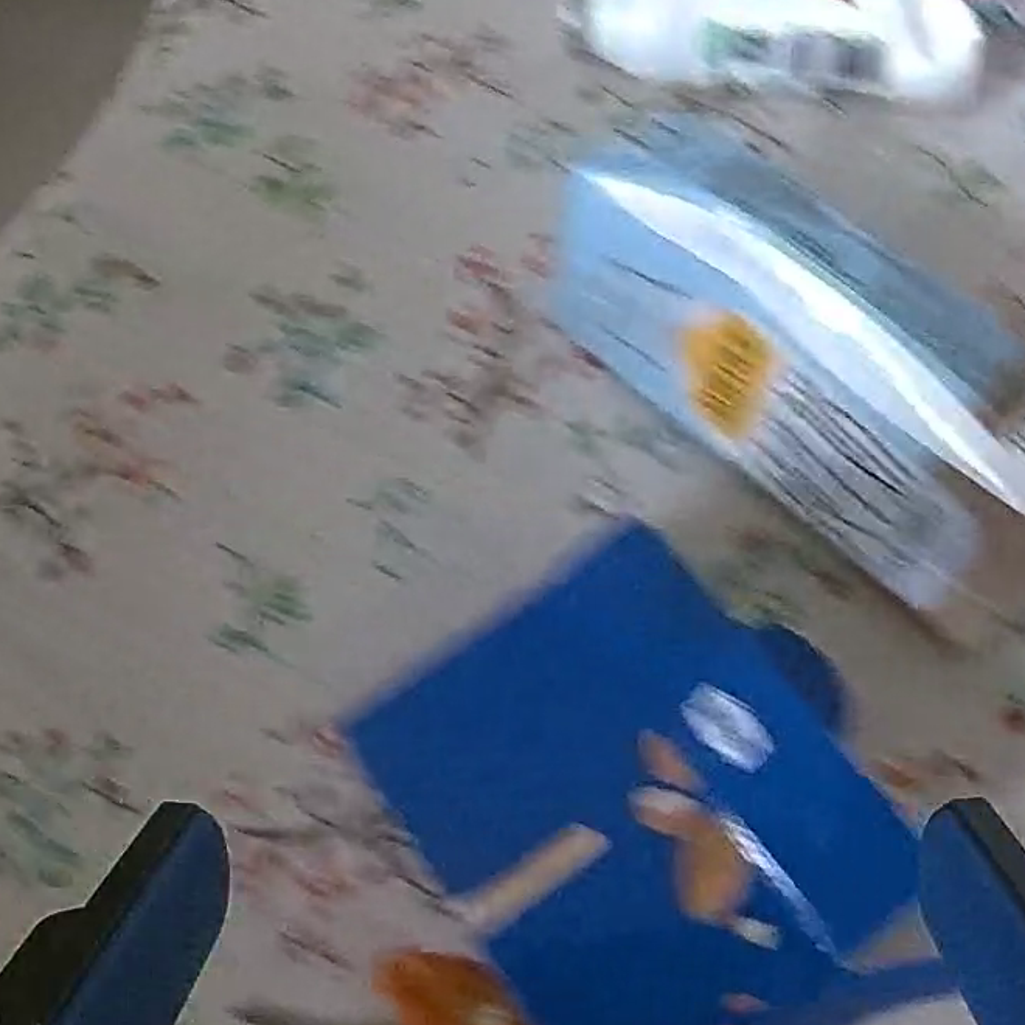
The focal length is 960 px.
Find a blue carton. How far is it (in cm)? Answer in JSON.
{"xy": [626, 781], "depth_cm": 16.0}
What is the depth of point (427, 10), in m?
0.279
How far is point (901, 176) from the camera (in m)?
0.239
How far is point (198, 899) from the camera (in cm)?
9.8
